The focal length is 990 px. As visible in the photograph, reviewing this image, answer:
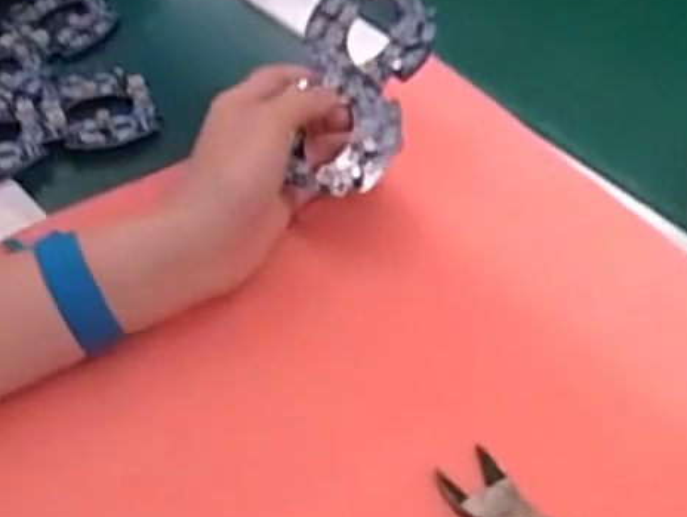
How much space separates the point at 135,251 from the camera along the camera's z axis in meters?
0.43

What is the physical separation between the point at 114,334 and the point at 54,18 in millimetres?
266

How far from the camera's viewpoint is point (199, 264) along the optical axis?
0.44m

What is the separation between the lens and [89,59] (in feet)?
1.94

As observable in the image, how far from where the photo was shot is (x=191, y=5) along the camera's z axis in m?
0.65

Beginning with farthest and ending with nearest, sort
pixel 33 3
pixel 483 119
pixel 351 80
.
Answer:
pixel 33 3, pixel 483 119, pixel 351 80

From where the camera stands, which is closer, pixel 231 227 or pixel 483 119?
pixel 231 227

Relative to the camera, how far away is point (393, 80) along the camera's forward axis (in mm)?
496

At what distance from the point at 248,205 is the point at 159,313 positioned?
63 millimetres

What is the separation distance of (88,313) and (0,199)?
110 millimetres

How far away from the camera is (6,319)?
1.330ft

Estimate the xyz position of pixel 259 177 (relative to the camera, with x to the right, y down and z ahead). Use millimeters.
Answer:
(-38, -37, 450)

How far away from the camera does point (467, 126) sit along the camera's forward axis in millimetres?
544

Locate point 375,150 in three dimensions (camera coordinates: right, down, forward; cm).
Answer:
(1.5, -5.2, 47.8)

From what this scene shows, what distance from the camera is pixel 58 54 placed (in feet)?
1.93

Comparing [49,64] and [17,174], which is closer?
[17,174]

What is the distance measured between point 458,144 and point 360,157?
0.09 meters

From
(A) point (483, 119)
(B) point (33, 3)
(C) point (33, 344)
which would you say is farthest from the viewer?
(B) point (33, 3)

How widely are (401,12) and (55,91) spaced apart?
20.2 centimetres

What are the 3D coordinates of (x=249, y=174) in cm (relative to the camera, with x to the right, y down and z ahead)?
(-4.2, -3.8, 44.3)

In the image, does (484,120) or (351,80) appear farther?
(484,120)

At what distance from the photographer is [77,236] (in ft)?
1.40

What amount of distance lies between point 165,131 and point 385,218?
5.36 inches
